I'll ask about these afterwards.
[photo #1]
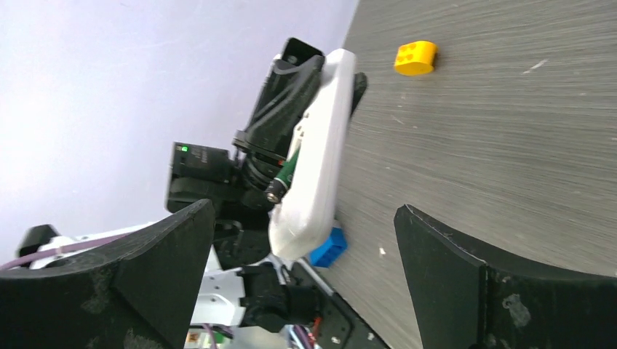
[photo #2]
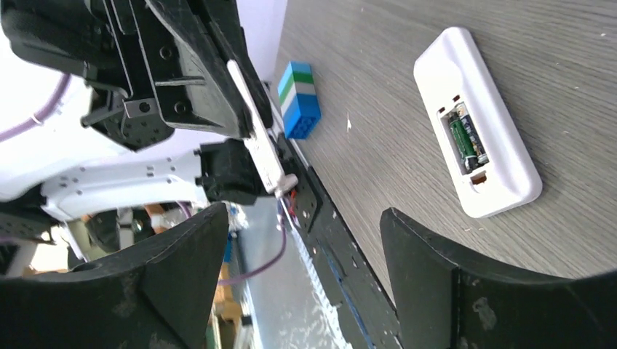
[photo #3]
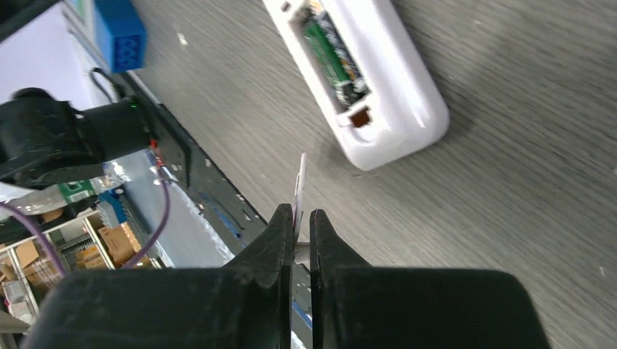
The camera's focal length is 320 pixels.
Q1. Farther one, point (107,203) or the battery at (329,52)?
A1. It's point (107,203).

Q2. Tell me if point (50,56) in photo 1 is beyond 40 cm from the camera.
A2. yep

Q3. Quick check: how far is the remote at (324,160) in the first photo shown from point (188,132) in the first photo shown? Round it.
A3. Around 59 cm, point to point.

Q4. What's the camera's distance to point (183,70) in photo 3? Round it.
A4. I'd estimate 27 cm.

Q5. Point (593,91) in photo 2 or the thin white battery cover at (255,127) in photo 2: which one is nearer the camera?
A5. The thin white battery cover at (255,127) in photo 2.

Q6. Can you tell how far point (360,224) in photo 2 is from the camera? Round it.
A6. 35 cm or so.

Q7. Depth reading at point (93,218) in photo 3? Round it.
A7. That's 363 cm.

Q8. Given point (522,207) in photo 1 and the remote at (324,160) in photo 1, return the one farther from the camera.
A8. My answer is point (522,207) in photo 1.

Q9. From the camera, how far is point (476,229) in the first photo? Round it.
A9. Roughly 35 cm from the viewpoint.

